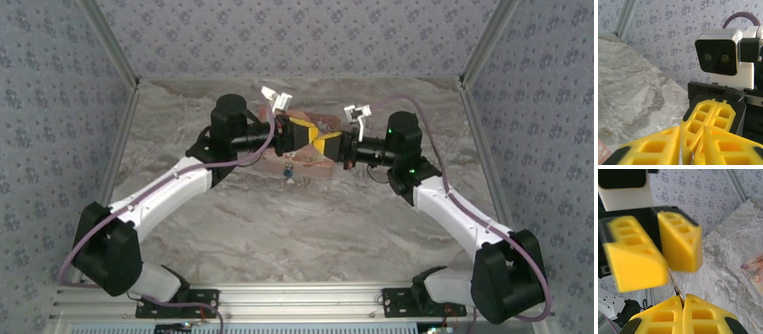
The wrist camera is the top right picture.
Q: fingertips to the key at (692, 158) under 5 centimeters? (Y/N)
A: Y.
